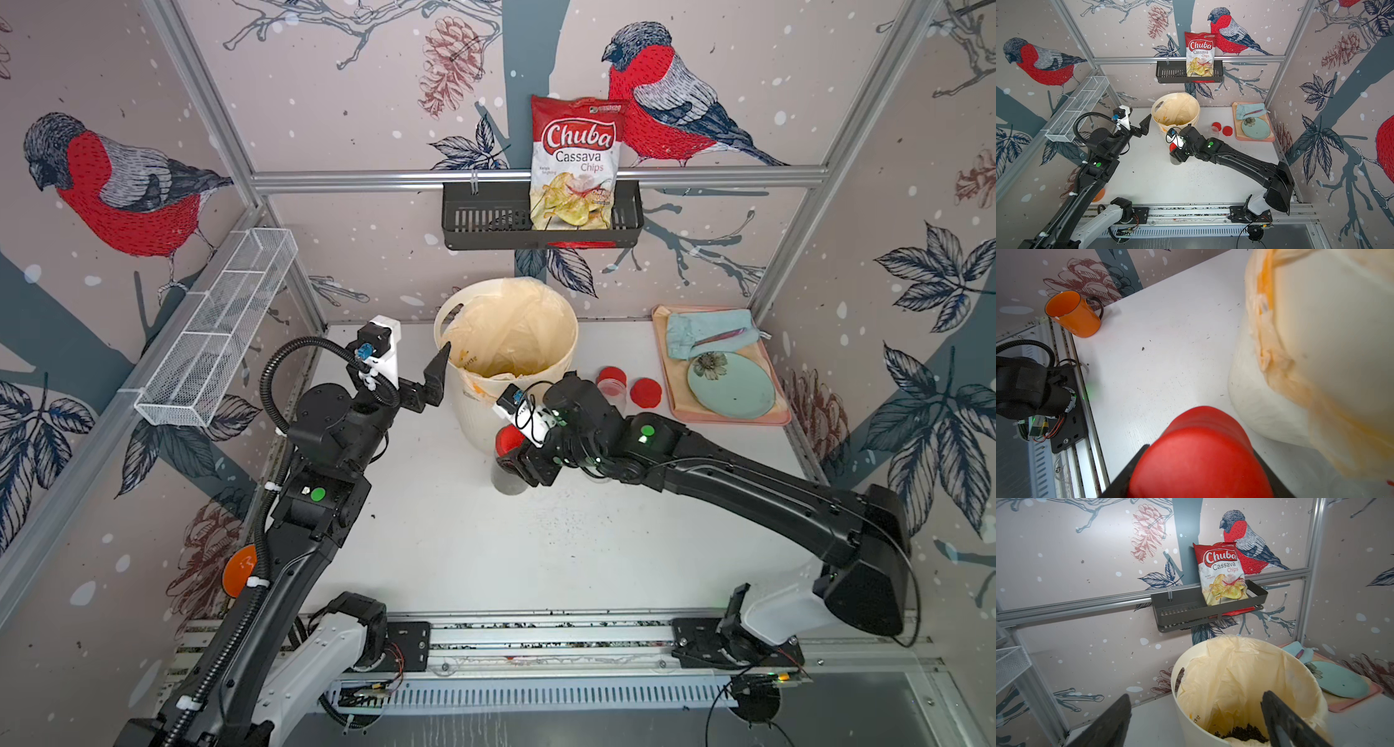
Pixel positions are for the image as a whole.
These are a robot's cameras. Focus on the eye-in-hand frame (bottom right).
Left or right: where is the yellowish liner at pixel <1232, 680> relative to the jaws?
Looks like right.
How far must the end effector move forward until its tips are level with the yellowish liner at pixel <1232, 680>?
0.232 meters in the pointing direction.
